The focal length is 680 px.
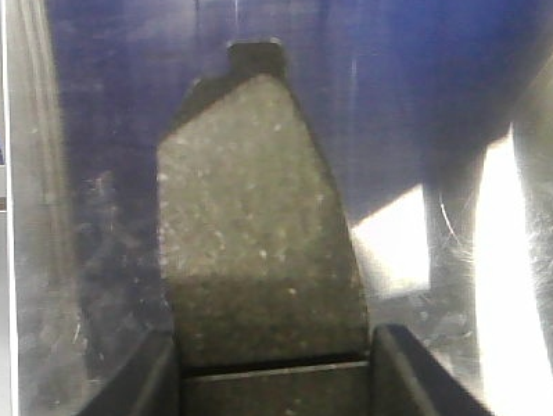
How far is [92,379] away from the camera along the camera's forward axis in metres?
0.28

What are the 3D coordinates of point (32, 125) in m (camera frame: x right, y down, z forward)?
(-0.121, -0.041, 0.338)

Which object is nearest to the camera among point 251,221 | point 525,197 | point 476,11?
point 251,221

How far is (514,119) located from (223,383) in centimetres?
33.0

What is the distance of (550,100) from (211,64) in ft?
0.67

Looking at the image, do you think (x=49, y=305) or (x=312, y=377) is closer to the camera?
(x=312, y=377)

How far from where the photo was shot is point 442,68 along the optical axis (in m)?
0.41

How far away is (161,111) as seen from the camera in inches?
14.04

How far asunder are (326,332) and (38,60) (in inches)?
11.69

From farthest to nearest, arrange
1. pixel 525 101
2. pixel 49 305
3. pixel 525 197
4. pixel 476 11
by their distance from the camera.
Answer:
1. pixel 476 11
2. pixel 525 101
3. pixel 525 197
4. pixel 49 305

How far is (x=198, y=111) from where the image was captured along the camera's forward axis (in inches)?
4.46

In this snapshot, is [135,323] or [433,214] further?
[433,214]

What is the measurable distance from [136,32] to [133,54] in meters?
0.02

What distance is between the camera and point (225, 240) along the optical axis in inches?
4.43

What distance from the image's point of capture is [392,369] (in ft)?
0.33

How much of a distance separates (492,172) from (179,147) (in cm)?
29.3

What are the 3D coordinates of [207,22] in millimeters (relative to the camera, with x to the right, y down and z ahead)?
(-41, -108, 398)

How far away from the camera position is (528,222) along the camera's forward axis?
35.9 centimetres

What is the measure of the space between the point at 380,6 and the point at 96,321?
0.873 feet

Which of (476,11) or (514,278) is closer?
(514,278)

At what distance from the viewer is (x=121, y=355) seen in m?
0.28

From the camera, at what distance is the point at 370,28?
42.0 centimetres

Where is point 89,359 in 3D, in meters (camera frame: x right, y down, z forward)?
(-0.077, 0.062, 0.281)
